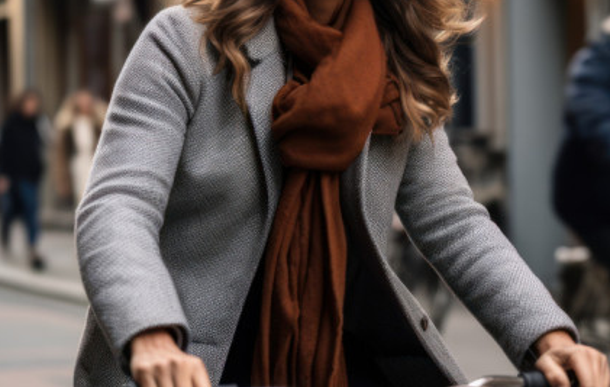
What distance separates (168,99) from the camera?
3108mm

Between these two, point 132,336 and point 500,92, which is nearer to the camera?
point 132,336

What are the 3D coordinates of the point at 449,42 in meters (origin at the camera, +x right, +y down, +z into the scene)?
(0.26, -0.27, 3.57)

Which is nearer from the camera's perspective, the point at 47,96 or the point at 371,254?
the point at 371,254

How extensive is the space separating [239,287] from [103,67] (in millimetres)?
23977

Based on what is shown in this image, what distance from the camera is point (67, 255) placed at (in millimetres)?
20911

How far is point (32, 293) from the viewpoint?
55.9ft

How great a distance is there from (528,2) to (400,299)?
13.3 meters

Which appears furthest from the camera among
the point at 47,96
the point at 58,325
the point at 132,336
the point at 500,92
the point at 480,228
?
the point at 47,96

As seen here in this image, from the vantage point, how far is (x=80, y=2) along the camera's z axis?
93.2ft

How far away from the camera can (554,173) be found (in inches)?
321

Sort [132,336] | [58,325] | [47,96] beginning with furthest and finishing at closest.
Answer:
[47,96]
[58,325]
[132,336]

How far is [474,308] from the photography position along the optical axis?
3.22m

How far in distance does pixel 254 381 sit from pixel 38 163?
55.6 feet

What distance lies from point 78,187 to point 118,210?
17.3 metres

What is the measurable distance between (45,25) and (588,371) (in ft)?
88.5

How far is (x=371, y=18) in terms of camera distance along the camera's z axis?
3303mm

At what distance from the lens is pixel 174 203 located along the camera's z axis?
3.13m

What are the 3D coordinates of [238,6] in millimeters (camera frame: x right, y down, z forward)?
(-107, -299, 3235)

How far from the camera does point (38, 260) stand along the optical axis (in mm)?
18690

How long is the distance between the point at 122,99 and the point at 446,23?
62 centimetres

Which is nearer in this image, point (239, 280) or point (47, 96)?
point (239, 280)

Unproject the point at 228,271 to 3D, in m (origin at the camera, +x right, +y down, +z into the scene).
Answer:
(-0.12, 0.12, 3.11)
